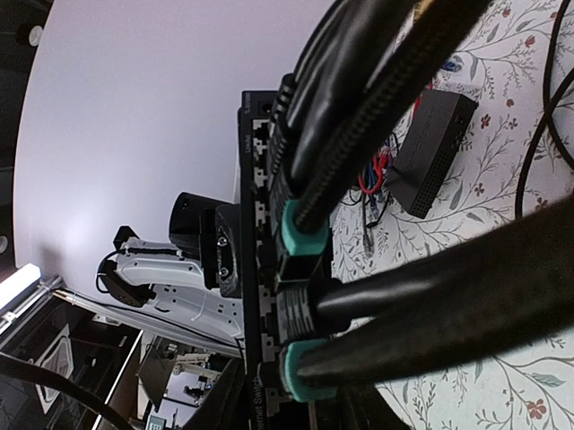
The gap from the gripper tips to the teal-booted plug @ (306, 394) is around 5 centimetres.
